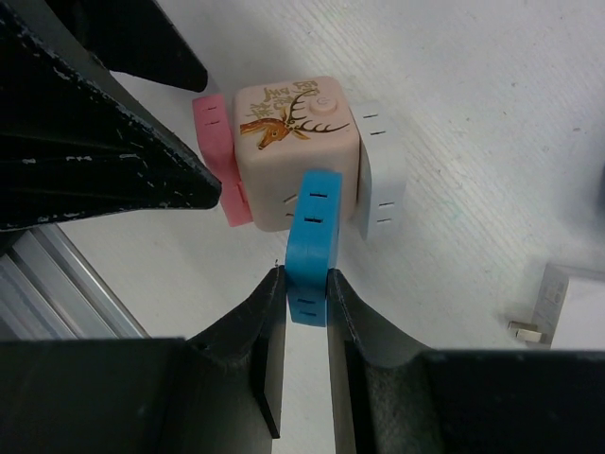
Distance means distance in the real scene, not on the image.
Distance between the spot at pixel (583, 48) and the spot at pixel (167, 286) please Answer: 299 mm.
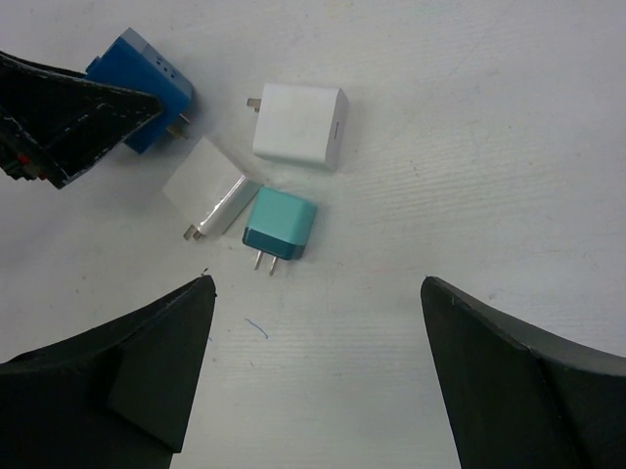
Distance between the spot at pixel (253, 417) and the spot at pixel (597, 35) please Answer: 356 mm.
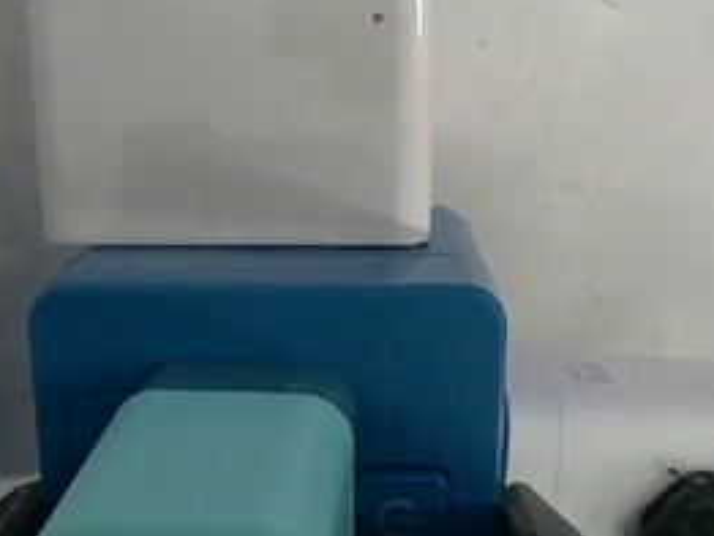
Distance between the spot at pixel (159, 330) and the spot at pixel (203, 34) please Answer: 39 mm.
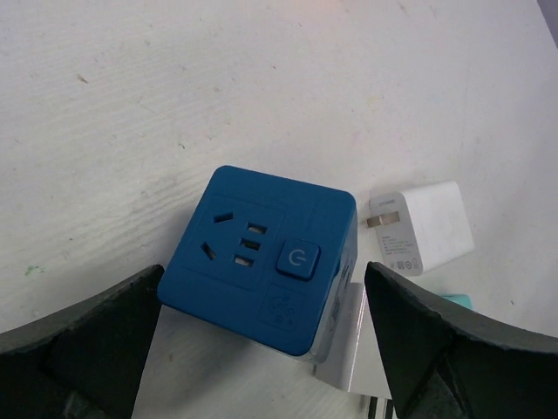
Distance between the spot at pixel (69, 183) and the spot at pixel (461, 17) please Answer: 371 mm.
